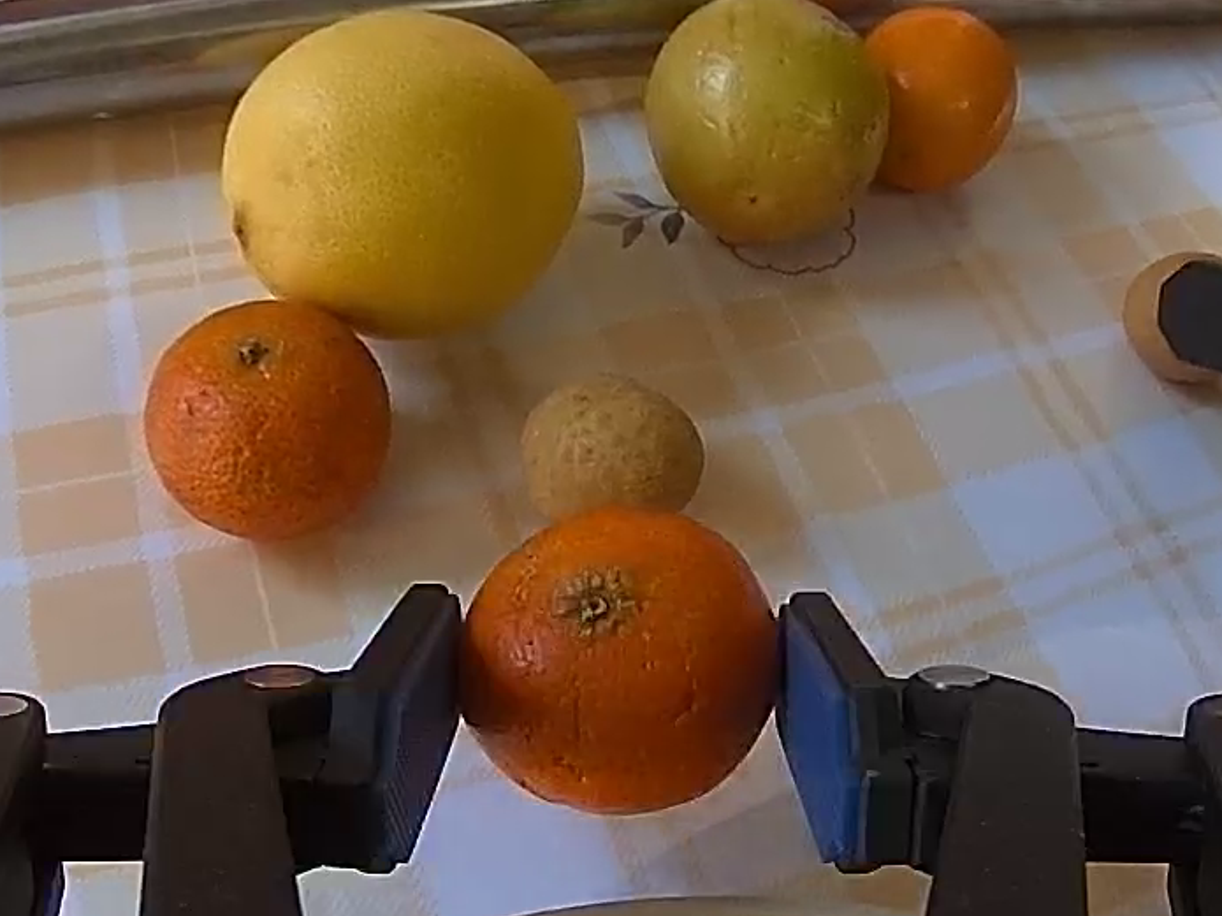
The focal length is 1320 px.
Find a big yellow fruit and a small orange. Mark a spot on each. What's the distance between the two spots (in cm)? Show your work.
Big yellow fruit: pixel (405, 169), depth: about 19.8 cm
Small orange: pixel (268, 407), depth: about 18.4 cm
Gap across the image: about 4.0 cm
Depth gap = 19.8 - 18.4 = 1.4 cm
Distance = sqrt(gap across the image^2 + depth gap^2) = sqrt(4.0^2 + 1.4^2) = 4.2 cm
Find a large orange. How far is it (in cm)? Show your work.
Position in the image: (619, 660)
Opposite edges: (618, 508), (618, 813)
Size in pixels = 813 - 508 = 305 px
Physical size: about 3.1 cm
Distance = focal length * physical size / size in pixels = 1320 * 3.1 / 305 = 13.4 cm
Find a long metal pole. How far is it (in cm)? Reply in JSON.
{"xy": [160, 41], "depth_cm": 24.3}
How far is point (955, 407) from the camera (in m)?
0.239
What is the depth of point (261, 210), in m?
0.200
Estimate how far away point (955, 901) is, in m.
0.070
